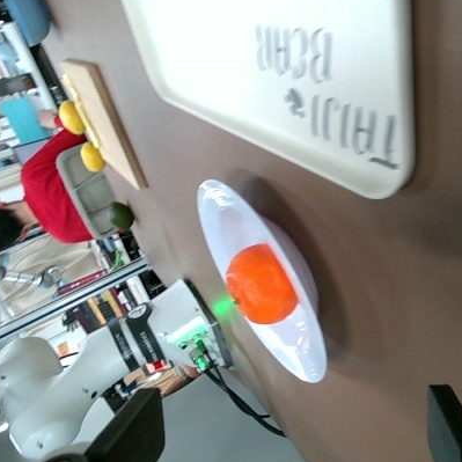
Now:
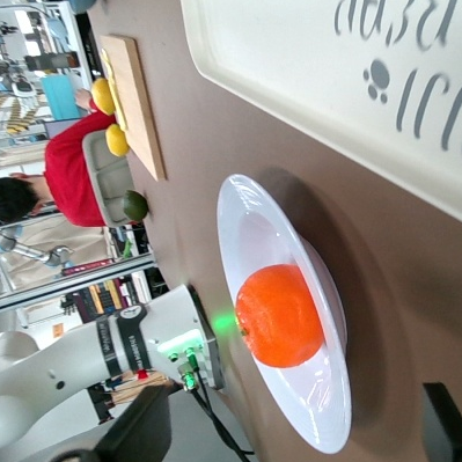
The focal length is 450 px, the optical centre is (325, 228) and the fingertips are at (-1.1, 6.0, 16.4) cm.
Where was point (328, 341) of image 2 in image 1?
[300, 297]
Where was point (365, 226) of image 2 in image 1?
[313, 206]
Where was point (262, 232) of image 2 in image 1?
[237, 222]
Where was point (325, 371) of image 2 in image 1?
[304, 321]
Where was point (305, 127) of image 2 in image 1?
[252, 138]
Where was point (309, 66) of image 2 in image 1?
[247, 92]
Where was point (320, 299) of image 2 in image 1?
[288, 266]
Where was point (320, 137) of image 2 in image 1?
[263, 144]
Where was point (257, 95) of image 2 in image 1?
[213, 115]
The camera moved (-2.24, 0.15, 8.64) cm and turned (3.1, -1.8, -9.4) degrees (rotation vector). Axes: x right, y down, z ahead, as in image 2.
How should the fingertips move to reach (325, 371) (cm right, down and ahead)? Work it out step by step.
Same point in image 1: (304, 321)
Lens distortion: small
Corrected for the turn = (304, 321) rotated by (-3.1, 1.8, 9.4) degrees = (301, 343)
Parallax in y = 343 - 371 = -28 px
Pixels from centre = 343 - 228 = 115 px
Depth = (focal length × move down - pixels from centre × move ahead) / parallax = (450 × 0.15 - 115 × 8.64) / (-28) = (67.5 - 993.6) / (-28) = -926.1 / (-28) = 33.1 cm
Right of the camera = (x - centre x) × depth / focal length = (325 - 325) × 33.1 / 450 = 0.0 cm
Down from the camera = (y - centre y) × depth / focal length = (371 - 228) × 33.1 / 450 = 10.5 cm
From the fingertips = (right, down, depth) - fingertips = (0.0, 10.5, 33.1) - (-1.1, 6.0, 16.4) = (1.1, 4.5, 16.7) cm
Would closing now pinch that exact spot? no
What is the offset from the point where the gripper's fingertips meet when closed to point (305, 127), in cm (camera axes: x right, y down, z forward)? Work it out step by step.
Same point in image 1: (252, 138)
Lens distortion: small
Corrected for the turn = (252, 138) rotated by (-3.1, 1.8, 9.4) degrees = (280, 154)
Parallax in y = 154 - 127 = 27 px
Pixels from centre = 154 - 228 = -74 px
Depth = (focal length × move down - pixels from centre × move ahead) / parallax = (450 × 0.15 - (-74) × 8.64) / 27 = (67.5 - (-639.36)) / 27 = 706.86 / 27 = 26.2 cm
Right of the camera = (x - centre x) × depth / focal length = (305 - 325) × 26.2 / 450 = -1.2 cm
Down from the camera = (y - centre y) × depth / focal length = (127 - 228) × 26.2 / 450 = -5.9 cm
From the fingertips = (right, down, depth) - fingertips = (-1.2, -5.9, 26.2) - (-1.1, 6.0, 16.4) = (-0.1, -11.9, 9.8) cm
Would closing now pinch that exact spot? no
